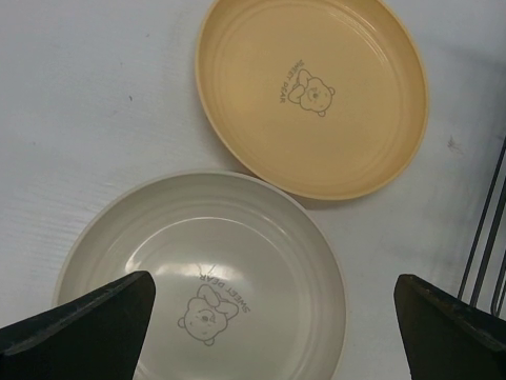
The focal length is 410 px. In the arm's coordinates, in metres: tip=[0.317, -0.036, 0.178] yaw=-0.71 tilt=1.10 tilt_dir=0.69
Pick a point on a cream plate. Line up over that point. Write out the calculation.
Cream plate: at (200, 312)
Where the gripper would land: (212, 297)
Offset right in the image ≈ -0.008 m
Offset up in the image ≈ -0.011 m
Image right, in the arm's axes = (cos(yaw), sin(yaw)) = (cos(-0.71), sin(-0.71)) = (0.758, -0.652)
Image up, in the arm's axes = (-sin(yaw), cos(yaw)) = (0.652, 0.758)
Move = offset right · image right + offset up · image up = -0.008 · (0.758, -0.652) + (-0.011) · (0.652, 0.758) = (-0.013, -0.003) m
Goal = tip + move = (0.317, -0.036) + (-0.013, -0.003) = (0.304, -0.039) m
Length of the move = √((-0.013)² + (-0.003)²) = 0.013 m
Lined up already (within 0.02 m)? 0.013 < 0.02, so yes
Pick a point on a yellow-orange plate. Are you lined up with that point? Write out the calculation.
Yellow-orange plate: at (309, 80)
Where the gripper would land: (212, 297)
Offset right in the image ≈ 0.074 m
Offset up in the image ≈ 0.182 m
Image right, in the arm's axes = (cos(yaw), sin(yaw)) = (cos(-0.71), sin(-0.71)) = (0.758, -0.652)
Image up, in the arm's axes = (-sin(yaw), cos(yaw)) = (0.652, 0.758)
Move = offset right · image right + offset up · image up = 0.074 · (0.758, -0.652) + 0.182 · (0.652, 0.758) = (0.175, 0.090) m
Goal = tip + move = (0.317, -0.036) + (0.175, 0.090) = (0.492, 0.054) m
Length of the move = √(0.175² + 0.090²) = 0.197 m
Lined up (within 0.02 m)? 0.197 ≥ 0.02, so no
